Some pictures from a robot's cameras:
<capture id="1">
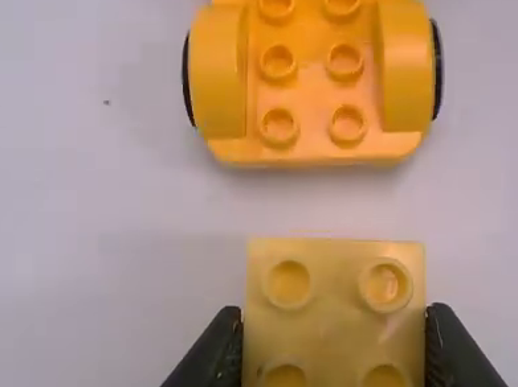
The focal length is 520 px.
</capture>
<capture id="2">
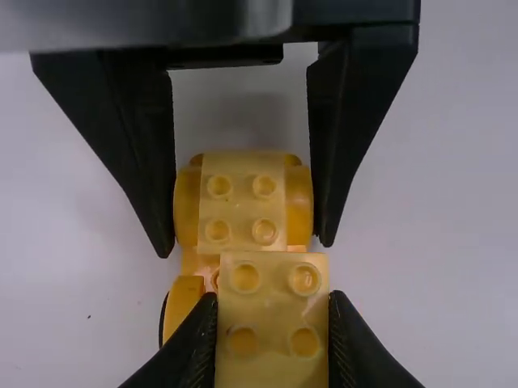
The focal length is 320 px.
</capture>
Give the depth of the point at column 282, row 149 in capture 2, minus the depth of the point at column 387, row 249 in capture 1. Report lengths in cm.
7.2 cm
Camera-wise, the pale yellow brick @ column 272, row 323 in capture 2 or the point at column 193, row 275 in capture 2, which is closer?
The pale yellow brick @ column 272, row 323 in capture 2
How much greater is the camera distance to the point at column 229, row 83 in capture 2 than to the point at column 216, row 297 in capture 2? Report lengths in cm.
8.5 cm
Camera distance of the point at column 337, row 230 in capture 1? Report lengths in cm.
13.5 cm
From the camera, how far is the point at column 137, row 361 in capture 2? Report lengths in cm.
13.4 cm
